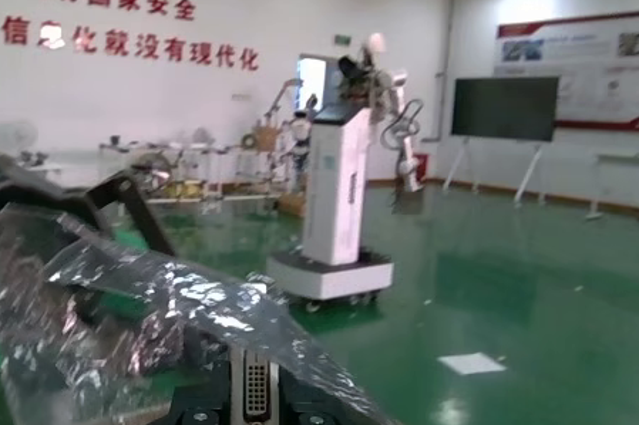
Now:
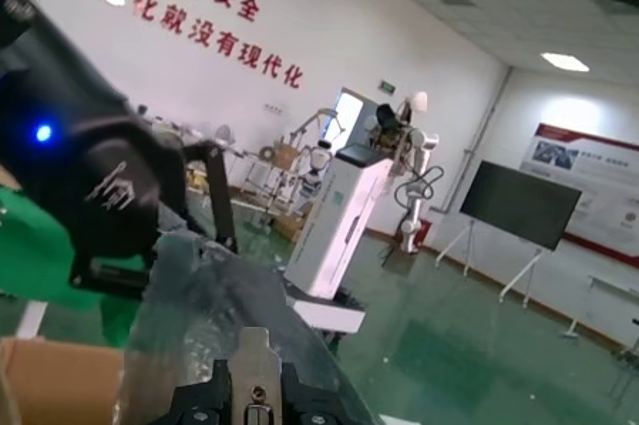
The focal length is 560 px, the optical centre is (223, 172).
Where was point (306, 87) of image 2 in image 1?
[265, 65]
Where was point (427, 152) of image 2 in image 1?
[400, 89]
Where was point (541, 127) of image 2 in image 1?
[501, 28]
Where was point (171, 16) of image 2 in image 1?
[113, 41]
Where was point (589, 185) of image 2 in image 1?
[565, 68]
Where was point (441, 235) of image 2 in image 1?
[441, 163]
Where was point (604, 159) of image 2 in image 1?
[570, 39]
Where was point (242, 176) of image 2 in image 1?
[232, 171]
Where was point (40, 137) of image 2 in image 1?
out of view
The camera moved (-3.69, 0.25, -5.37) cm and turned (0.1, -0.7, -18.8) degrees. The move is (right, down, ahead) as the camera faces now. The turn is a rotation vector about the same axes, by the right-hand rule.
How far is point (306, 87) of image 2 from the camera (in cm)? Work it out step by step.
Same point in image 1: (265, 65)
Lens distortion: small
Corrected for the turn = (265, 65) rotated by (-0.1, 0.7, 18.8) degrees = (304, 86)
Disparity in x = 304 − 306 = -2 px, too small to triangulate
Depth by eye ≈ 726.0 cm
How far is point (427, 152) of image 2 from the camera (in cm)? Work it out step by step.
Same point in image 1: (400, 89)
Lens distortion: small
Corrected for the turn = (400, 89) rotated by (-0.1, 0.7, 18.8) degrees = (425, 152)
Disparity in x = 425 − 427 = -2 px, too small to triangulate
Depth by eye ≈ 332.4 cm
